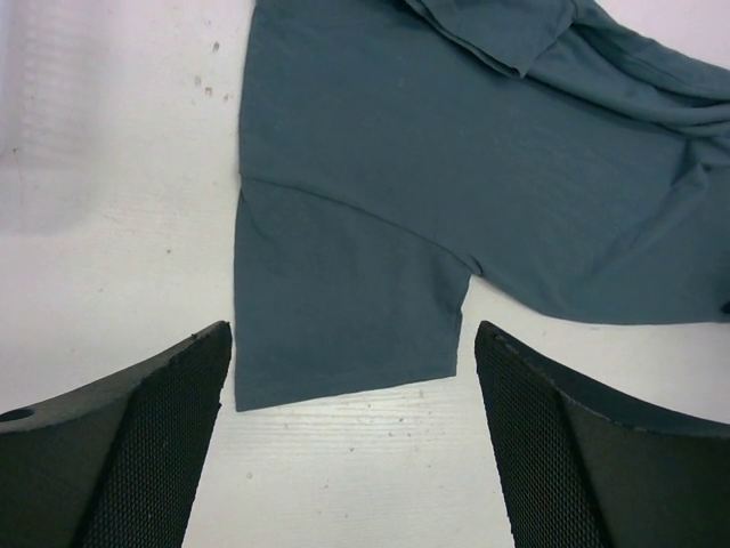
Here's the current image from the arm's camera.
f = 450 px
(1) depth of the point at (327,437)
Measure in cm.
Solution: Roughly 37.7 cm.
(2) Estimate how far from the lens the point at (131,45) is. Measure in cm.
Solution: Roughly 33.8 cm.
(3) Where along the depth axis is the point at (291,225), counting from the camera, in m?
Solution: Roughly 0.371 m.
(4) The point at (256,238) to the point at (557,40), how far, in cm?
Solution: Roughly 36.0 cm.
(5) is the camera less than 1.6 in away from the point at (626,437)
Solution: Nope.
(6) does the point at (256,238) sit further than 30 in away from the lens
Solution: Nope.
